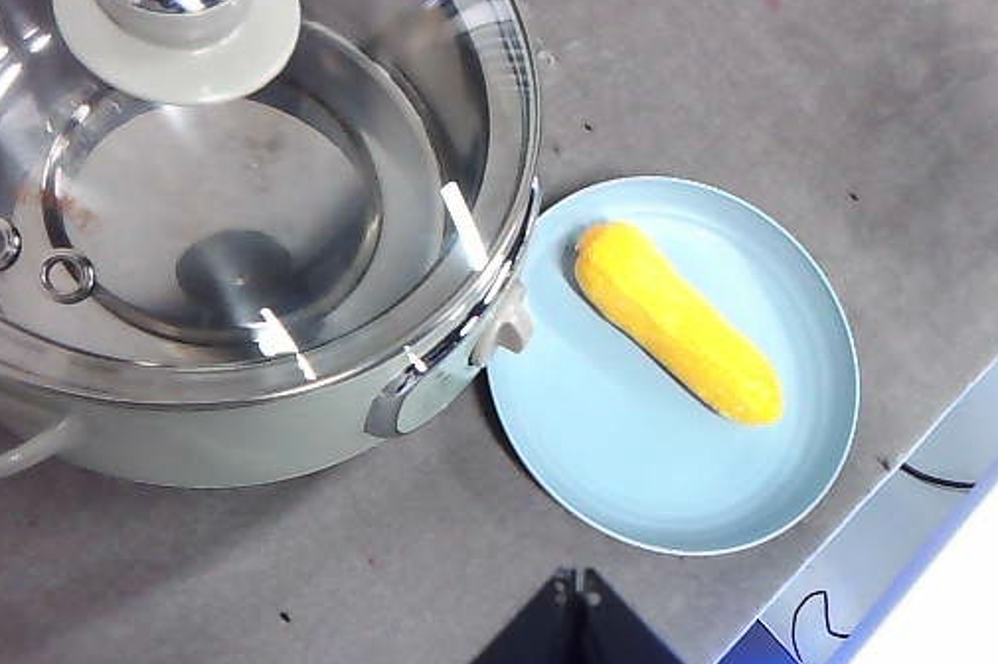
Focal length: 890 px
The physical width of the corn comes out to 3.8 cm.
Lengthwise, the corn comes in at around 13.4 cm.
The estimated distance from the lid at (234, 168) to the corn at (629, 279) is 18.5 cm.
